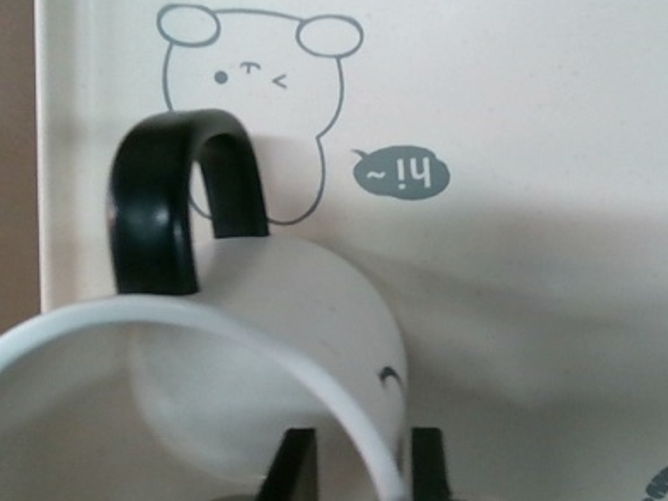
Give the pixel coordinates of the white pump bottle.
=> I can't find the white pump bottle in this picture.
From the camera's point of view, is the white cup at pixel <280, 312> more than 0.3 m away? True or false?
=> False
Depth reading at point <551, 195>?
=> Close to 0.19 m.
